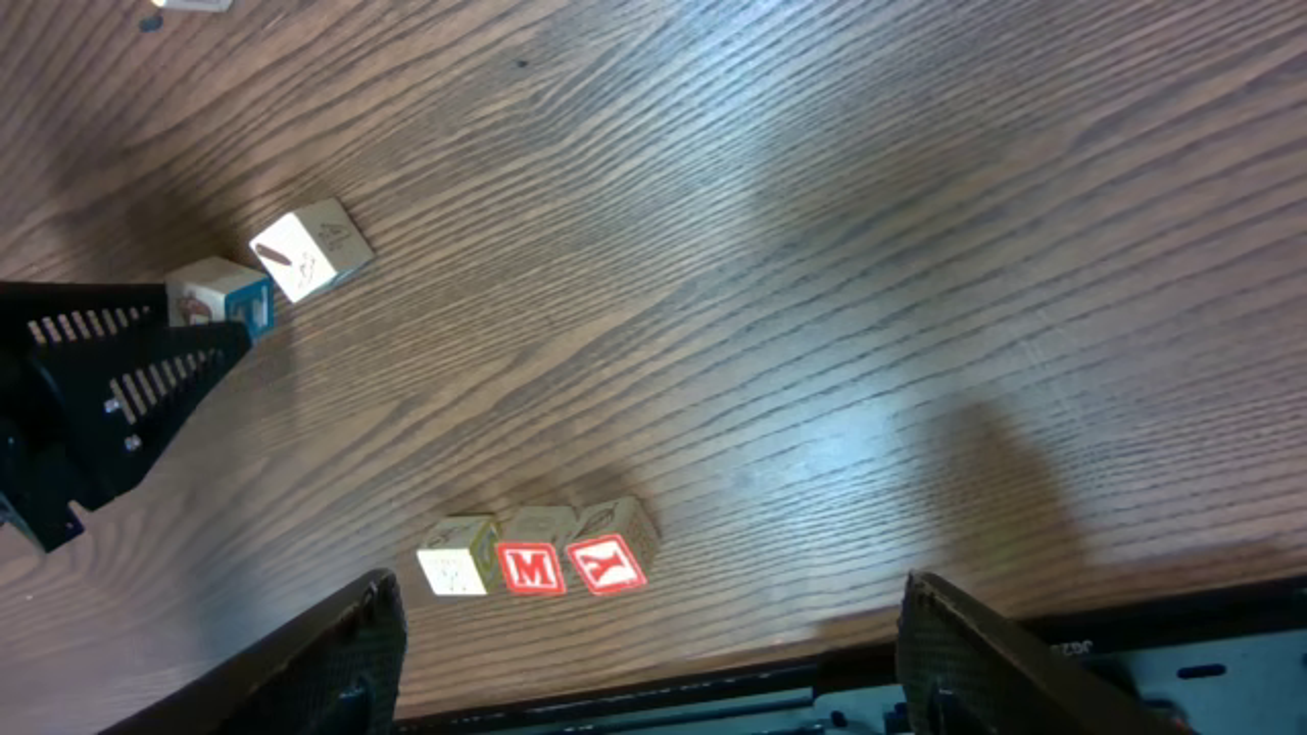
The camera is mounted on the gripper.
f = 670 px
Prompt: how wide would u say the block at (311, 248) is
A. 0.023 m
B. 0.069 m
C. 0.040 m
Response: C

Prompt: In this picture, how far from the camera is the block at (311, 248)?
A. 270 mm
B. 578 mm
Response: A

